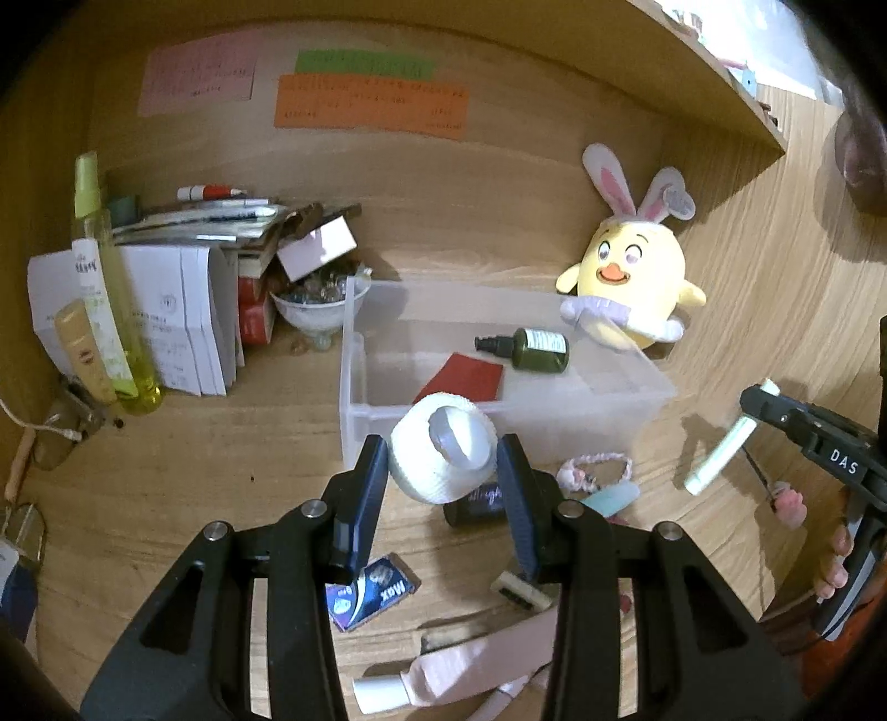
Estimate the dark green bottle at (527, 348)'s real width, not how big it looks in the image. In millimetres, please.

Around 42 millimetres

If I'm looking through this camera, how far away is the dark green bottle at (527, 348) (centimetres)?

Around 32.3 centimetres

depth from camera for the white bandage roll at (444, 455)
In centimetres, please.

Around 11.3 centimetres

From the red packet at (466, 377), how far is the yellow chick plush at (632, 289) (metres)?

Around 0.231 metres

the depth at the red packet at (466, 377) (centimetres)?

Around 30.7 centimetres

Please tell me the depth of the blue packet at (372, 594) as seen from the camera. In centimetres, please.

Around 15.0 centimetres

